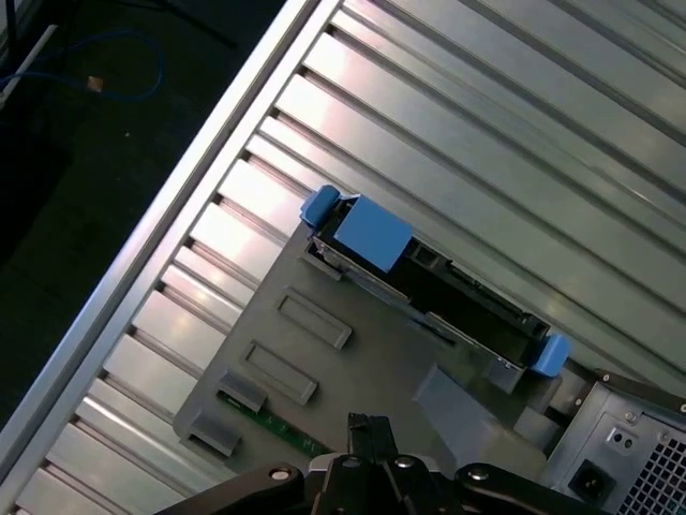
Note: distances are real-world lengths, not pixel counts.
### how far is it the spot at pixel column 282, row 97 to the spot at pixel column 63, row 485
33.6 cm or so.

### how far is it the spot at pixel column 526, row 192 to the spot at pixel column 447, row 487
27.3 cm or so.

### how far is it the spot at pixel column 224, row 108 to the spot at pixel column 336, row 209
19.5 cm or so.

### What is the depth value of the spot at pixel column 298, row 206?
About 32.3 cm from the camera.

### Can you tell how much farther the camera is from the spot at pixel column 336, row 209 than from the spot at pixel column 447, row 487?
Around 7.3 cm, I think.

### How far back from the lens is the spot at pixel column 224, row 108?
The spot at pixel column 224, row 108 sits about 32.2 cm away.

